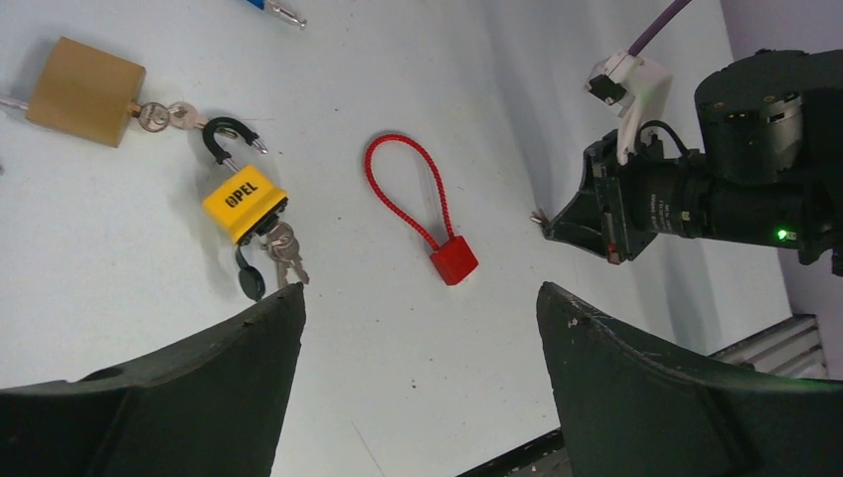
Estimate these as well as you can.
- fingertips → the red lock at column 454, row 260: 21.2 cm
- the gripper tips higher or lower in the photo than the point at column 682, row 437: higher
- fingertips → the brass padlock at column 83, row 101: 25.3 cm
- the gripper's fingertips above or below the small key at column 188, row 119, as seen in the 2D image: below
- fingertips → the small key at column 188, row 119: 24.0 cm
